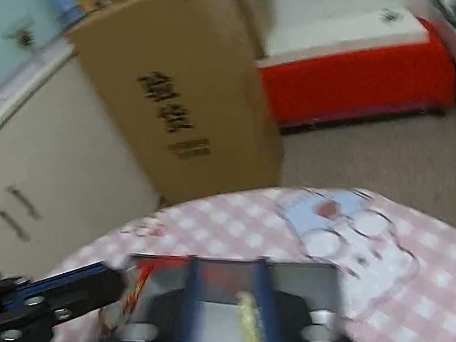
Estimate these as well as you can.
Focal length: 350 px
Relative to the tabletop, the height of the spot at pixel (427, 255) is 0 mm.
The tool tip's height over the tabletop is 118 mm.
